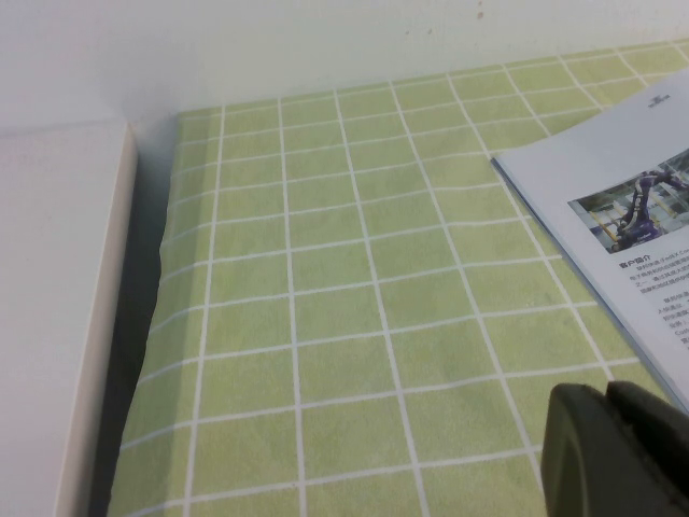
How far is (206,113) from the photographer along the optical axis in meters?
0.571

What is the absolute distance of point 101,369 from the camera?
37.0 cm

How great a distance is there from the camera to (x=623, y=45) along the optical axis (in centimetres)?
59.3

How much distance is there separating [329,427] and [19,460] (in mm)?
147

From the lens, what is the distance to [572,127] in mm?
475

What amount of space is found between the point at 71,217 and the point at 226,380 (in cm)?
21.7

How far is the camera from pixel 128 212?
0.503 meters

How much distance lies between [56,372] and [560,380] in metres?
0.259

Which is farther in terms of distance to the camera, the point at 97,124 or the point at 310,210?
the point at 97,124

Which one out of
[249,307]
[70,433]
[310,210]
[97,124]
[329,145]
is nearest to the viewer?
[70,433]

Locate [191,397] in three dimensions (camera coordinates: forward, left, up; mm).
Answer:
(321, 74, -64)

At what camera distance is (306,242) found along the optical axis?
41.0cm

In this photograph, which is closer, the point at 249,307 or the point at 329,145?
the point at 249,307

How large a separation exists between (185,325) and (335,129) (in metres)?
0.235

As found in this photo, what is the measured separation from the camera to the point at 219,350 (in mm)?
344

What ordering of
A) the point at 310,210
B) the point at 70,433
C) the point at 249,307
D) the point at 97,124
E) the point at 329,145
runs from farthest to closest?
the point at 97,124, the point at 329,145, the point at 310,210, the point at 249,307, the point at 70,433

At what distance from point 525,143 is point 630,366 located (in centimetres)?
22.2

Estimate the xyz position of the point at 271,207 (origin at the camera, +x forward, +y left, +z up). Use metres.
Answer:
(0.446, 0.048, 0.042)

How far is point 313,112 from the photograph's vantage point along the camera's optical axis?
55.6 cm

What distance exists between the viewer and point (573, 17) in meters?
0.571

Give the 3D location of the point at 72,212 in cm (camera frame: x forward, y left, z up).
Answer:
(47.3, 19.4, 4.0)

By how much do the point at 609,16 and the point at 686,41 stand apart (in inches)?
3.09

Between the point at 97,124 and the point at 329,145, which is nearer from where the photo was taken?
the point at 329,145
